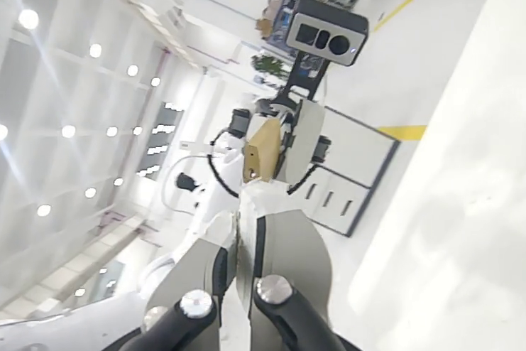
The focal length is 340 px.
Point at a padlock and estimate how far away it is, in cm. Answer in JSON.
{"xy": [262, 151], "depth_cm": 21.9}
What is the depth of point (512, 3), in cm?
47.8
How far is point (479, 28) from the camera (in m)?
0.543
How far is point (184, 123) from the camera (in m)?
6.807
